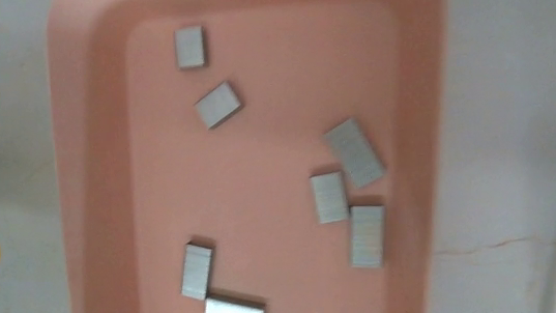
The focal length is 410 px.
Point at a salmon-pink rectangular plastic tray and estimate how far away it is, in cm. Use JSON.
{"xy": [321, 41], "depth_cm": 16.0}
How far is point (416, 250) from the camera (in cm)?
16.5
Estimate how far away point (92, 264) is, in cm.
17.0
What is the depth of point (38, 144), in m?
0.205
